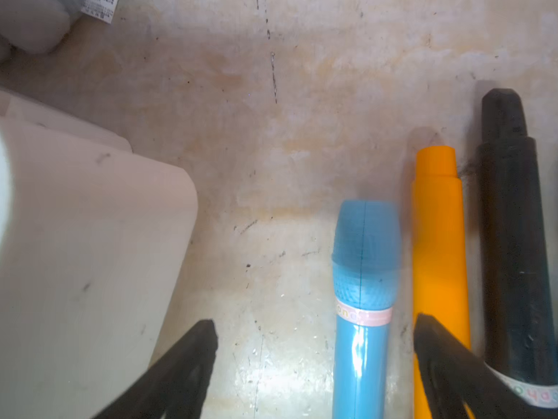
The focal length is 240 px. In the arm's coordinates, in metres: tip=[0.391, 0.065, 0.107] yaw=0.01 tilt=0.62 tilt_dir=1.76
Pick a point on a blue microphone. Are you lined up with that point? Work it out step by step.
Blue microphone: at (363, 288)
Going straight down, the gripper lands at: (329, 292)
Gap right in the picture ~ 0.023 m
Gap up in the picture ~ 0.010 m
Picture right, in the arm's axes = (cos(yaw), sin(yaw)) = (cos(0.01), sin(0.01)) = (1.000, 0.010)
Picture up, in the arm's axes = (-sin(yaw), cos(yaw)) = (-0.010, 1.000)
Move = gap right * picture right + gap up * picture up = 0.023 * (1.000, 0.010) + 0.010 * (-0.010, 1.000) = (0.023, 0.010) m
New position = tip + move = (0.391, 0.065) + (0.023, 0.010) = (0.414, 0.075) m
Length of the move = sqrt(0.023**2 + 0.010**2) = 0.025 m
Lined up (within 0.02 m)? 0.025 >= 0.02, so no
